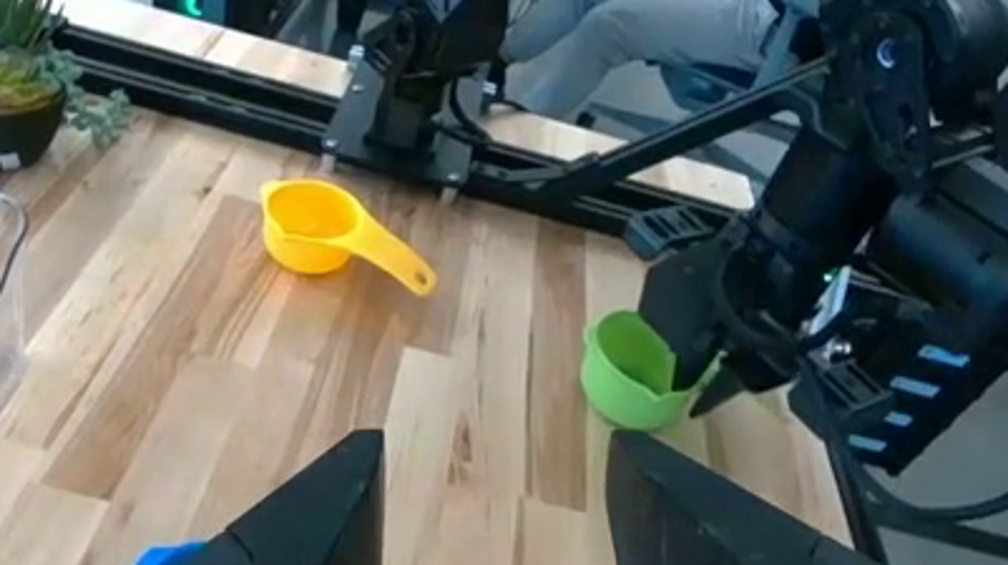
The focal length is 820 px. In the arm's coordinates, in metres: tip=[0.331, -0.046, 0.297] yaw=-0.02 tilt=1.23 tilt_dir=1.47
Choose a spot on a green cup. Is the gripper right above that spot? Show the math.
Green cup: at (624, 375)
Where the gripper would land: below the picture
Gap right in the picture ≈ 0.172 m
Gap up in the picture ≈ 0.312 m
Picture right, in the arm's axes = (cos(yaw), sin(yaw)) = (cos(-0.02), sin(-0.02)) = (1.000, -0.020)
Picture up, in the arm's axes = (-sin(yaw), cos(yaw)) = (0.020, 1.000)
Move = gap right × picture right + gap up × picture up = 0.172 × (1.000, -0.020) + 0.312 × (0.020, 1.000) = (0.178, 0.309) m
Target = tip + move = (0.331, -0.046) + (0.178, 0.309) = (0.509, 0.263) m
Length of the move = √(0.178² + 0.309²) = 0.357 m
Lined up (within 0.02 m)? 0.357 ≥ 0.02, so no
